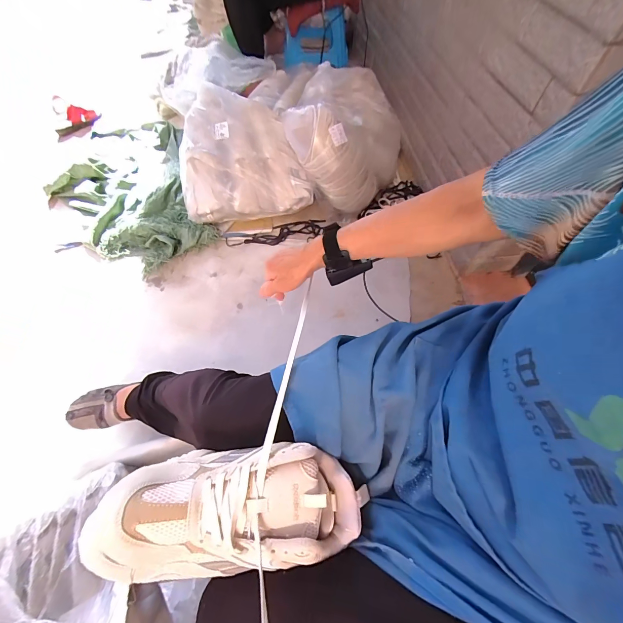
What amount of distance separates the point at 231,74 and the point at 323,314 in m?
1.123

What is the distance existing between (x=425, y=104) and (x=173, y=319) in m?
1.070

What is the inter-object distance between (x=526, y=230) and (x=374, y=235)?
0.517ft

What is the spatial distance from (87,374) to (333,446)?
787 millimetres

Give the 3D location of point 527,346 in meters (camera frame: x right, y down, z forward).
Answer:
(0.171, 0.028, 0.248)

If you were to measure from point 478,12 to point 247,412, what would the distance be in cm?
104.9

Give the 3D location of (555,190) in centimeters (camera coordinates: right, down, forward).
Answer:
(19.1, -9.5, 24.5)

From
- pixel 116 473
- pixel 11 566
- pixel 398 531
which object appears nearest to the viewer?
pixel 398 531

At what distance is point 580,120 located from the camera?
223 millimetres

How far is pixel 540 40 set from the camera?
1.766ft

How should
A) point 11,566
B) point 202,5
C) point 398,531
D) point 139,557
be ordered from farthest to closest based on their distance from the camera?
point 202,5 → point 11,566 → point 398,531 → point 139,557

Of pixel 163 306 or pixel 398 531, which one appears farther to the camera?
pixel 163 306

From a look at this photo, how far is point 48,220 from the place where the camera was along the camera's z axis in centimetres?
116.6

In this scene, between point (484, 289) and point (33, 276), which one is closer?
point (484, 289)

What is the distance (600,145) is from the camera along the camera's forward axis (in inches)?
8.27

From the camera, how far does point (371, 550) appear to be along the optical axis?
0.307 metres

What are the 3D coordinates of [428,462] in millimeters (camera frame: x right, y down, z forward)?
(129, 166, 343)

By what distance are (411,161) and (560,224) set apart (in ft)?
3.419

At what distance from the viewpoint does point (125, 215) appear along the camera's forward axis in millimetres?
1048

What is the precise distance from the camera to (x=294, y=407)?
0.349 m

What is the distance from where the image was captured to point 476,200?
0.323 meters

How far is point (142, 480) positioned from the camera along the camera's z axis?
28.6cm

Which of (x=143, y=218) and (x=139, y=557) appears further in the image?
(x=143, y=218)
